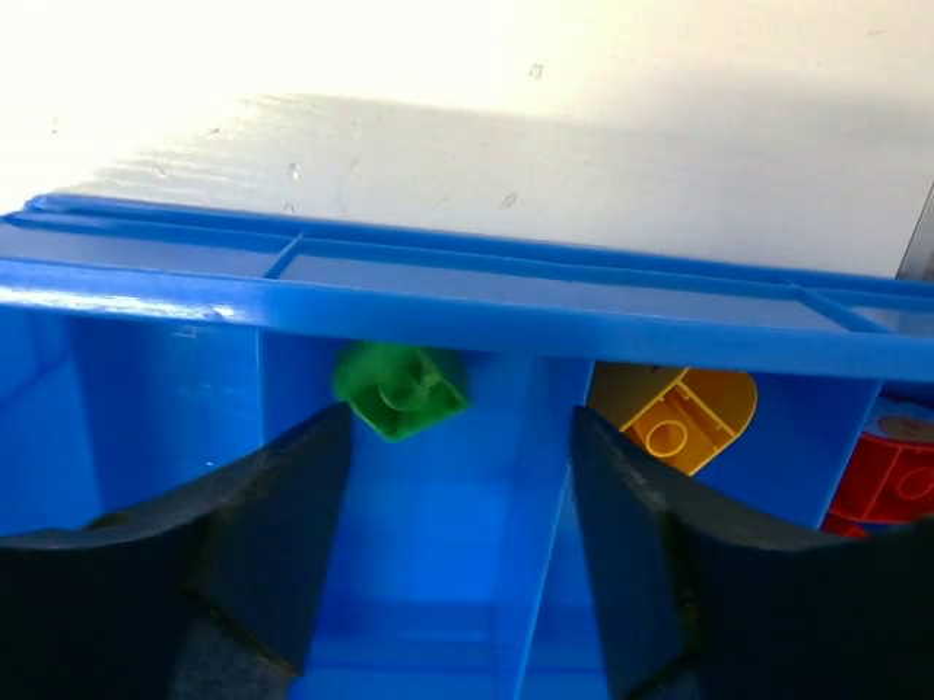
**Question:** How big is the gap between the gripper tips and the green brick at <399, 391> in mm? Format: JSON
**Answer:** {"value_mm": 33}

